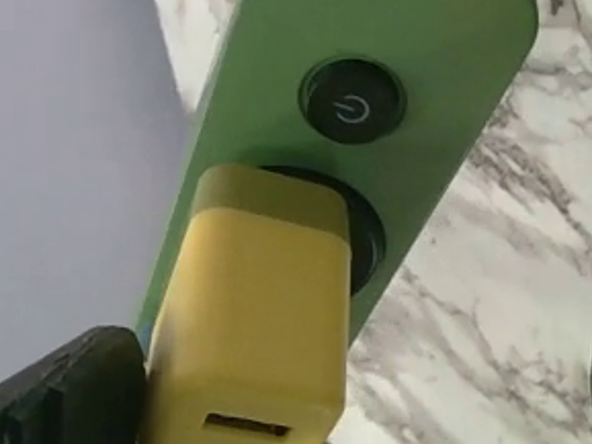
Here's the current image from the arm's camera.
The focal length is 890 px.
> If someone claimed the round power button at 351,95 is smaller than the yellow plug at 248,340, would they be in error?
no
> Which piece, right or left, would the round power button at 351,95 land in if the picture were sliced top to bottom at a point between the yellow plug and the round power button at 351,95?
right
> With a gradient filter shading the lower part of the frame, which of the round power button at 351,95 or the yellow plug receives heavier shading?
the yellow plug
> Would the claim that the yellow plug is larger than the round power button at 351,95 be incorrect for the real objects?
no
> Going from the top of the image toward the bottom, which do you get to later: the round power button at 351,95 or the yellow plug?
the yellow plug
